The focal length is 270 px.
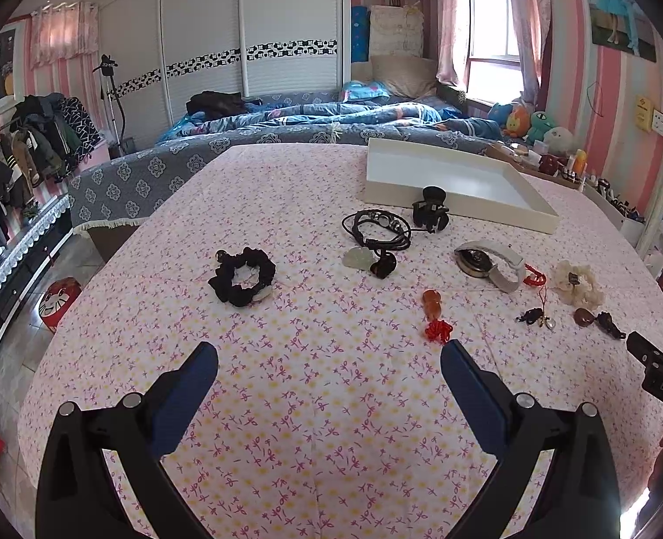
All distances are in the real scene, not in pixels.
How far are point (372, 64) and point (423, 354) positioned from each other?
2.897 meters

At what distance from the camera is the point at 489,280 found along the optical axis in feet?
0.833

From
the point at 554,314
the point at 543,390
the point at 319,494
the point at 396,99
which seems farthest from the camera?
the point at 396,99

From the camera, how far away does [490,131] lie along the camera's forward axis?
3.197ft

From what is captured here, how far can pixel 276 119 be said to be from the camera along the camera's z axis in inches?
55.73

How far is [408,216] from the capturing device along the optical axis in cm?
34.3

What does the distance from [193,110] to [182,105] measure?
710 millimetres

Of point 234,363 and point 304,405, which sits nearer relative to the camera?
point 304,405

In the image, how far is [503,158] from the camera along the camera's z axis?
2.264 ft

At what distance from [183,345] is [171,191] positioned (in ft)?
2.990

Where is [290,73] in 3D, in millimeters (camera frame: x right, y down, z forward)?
(-388, -1918, 2116)

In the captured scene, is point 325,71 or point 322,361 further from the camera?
point 325,71

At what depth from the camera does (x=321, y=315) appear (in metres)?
0.223

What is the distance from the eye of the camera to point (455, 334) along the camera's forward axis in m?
0.207

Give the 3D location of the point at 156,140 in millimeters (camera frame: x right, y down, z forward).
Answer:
(-2029, -1503, 2406)

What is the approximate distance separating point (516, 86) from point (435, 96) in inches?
34.02

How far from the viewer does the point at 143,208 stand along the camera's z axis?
903mm

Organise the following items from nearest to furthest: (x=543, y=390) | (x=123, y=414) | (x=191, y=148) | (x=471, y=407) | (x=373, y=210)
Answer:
(x=123, y=414), (x=471, y=407), (x=543, y=390), (x=373, y=210), (x=191, y=148)

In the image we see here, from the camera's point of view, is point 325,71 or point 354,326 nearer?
point 354,326

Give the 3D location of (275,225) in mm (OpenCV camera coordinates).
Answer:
(-68, -53, 321)

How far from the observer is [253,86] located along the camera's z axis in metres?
2.183

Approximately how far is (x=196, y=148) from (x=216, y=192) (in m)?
0.565

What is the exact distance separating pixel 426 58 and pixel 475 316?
114.88 inches
